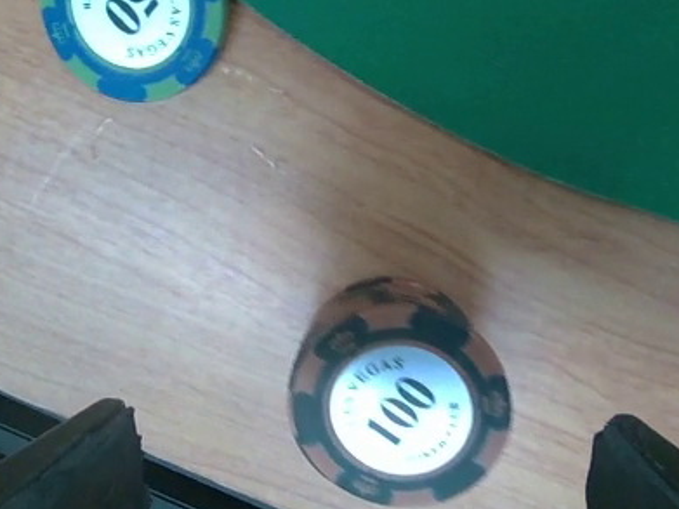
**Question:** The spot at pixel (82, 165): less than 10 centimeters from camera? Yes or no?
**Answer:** No

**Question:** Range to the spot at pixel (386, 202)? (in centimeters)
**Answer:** Close to 14.6 centimeters.

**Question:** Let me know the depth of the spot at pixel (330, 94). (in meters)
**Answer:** That's 0.141 meters.

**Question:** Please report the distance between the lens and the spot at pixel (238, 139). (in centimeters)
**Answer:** That's 14.6 centimeters.

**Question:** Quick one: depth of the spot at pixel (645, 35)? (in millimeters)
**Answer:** Looks like 127 millimeters.

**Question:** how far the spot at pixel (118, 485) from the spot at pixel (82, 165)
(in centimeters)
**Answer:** Roughly 8.5 centimeters in a straight line.

